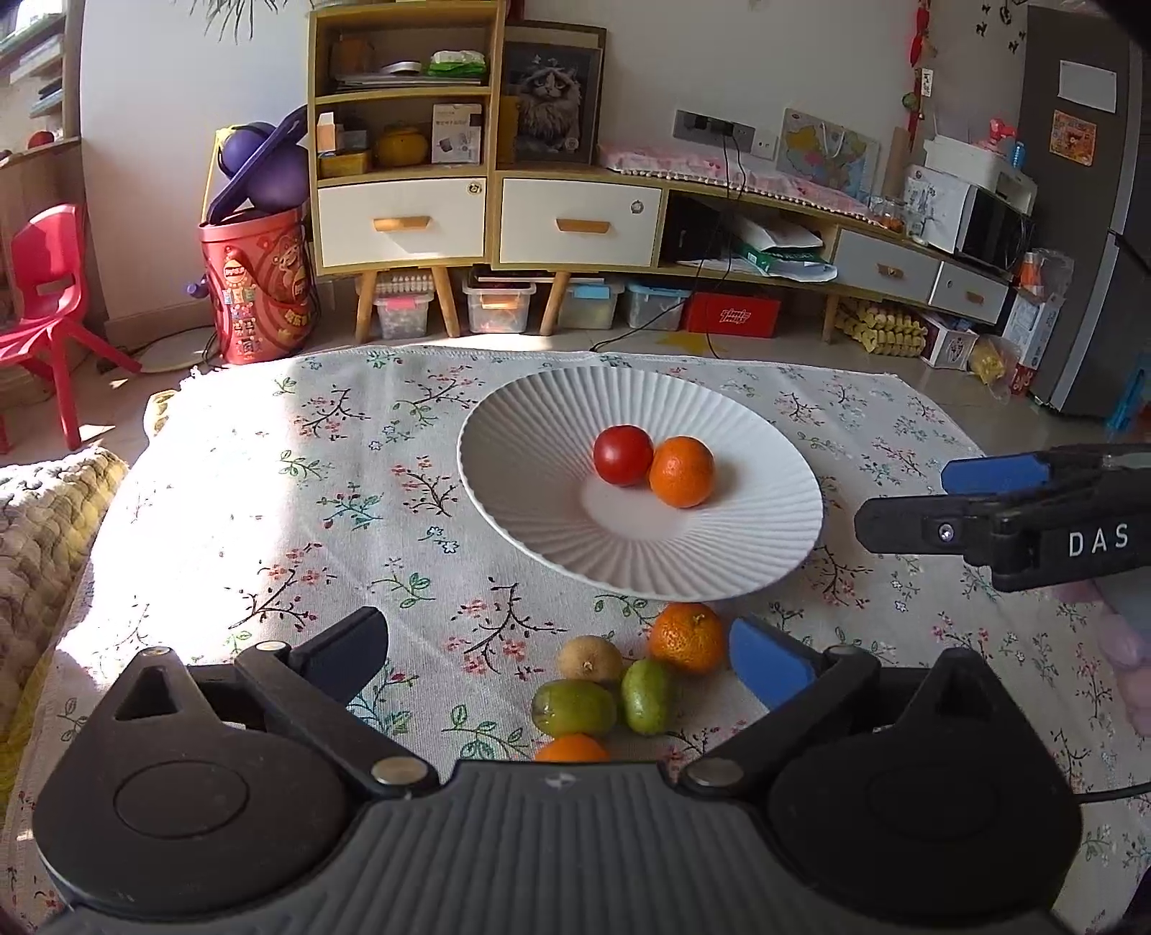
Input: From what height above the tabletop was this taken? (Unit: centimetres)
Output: Roughly 21 cm
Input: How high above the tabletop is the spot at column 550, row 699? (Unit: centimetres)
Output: Roughly 2 cm
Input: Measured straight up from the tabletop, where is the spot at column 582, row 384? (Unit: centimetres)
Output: Roughly 3 cm
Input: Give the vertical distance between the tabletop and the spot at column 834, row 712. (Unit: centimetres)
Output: Roughly 14 cm
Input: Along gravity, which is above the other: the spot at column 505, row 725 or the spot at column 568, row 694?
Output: The spot at column 568, row 694
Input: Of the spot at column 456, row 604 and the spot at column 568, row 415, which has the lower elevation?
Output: The spot at column 456, row 604
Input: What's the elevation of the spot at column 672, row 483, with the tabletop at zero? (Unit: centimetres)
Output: Roughly 3 cm
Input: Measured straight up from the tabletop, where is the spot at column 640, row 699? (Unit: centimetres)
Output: Roughly 2 cm
